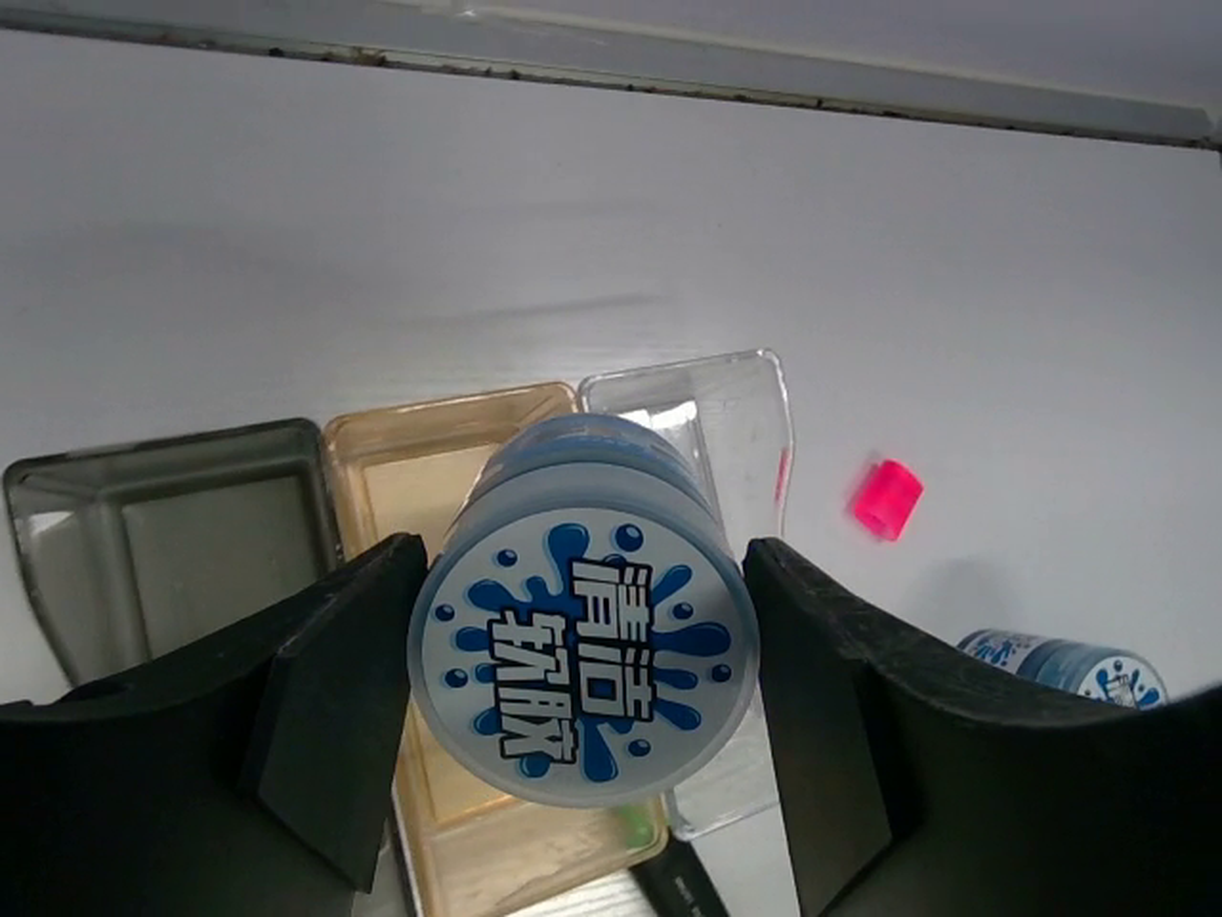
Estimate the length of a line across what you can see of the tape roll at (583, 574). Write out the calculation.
Physical span: about 6.2 cm
Edge pixels: (444, 545), (753, 699)
Apparent span = sqrt((753 - 444)^2 + (699 - 545)^2) = 345 px
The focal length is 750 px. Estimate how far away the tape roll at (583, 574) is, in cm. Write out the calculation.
Depth = focal length * physical span / apparent span = 750 * 6.2 / 345 = 13.5 cm
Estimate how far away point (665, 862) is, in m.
0.296
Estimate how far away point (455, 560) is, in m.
0.129
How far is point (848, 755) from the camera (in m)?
0.084
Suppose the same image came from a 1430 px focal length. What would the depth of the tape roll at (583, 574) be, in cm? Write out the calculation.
Depth = focal length * physical span / apparent span = 1430 * 6.2 / 345 = 25.7 cm
